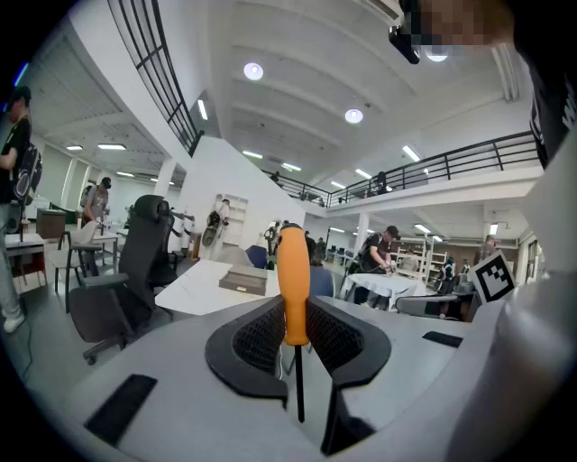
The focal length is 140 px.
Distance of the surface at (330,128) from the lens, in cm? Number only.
483.7
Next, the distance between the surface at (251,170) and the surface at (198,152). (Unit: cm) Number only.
181.7
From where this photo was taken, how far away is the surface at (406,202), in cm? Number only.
286.9
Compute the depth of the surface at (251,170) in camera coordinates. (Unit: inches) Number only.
152.2
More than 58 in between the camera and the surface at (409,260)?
Yes.
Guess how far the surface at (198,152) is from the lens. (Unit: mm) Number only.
3384
